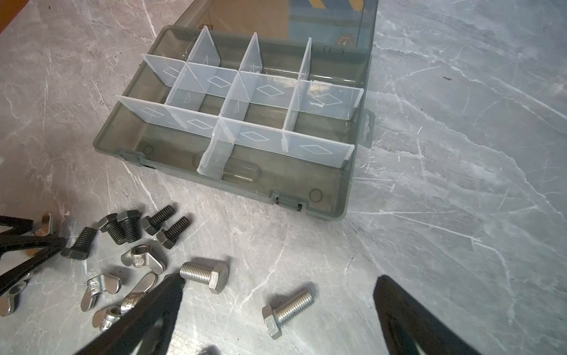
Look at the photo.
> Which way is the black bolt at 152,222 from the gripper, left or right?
left
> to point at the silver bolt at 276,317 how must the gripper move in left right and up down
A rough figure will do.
right: 0.00m, then down: 0.11m
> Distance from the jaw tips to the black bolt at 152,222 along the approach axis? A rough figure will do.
0.12m
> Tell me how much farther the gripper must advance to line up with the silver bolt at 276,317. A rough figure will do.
0.05m
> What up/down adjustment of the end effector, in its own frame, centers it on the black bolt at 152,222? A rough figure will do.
down: 0.07m
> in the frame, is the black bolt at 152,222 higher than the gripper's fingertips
yes
